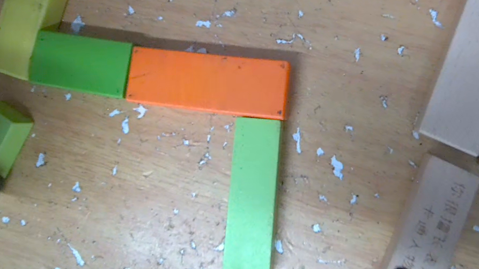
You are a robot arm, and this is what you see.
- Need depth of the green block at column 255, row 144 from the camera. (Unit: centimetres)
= 18.7
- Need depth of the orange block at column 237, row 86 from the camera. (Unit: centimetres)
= 19.0
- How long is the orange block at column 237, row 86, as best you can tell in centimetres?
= 8.9
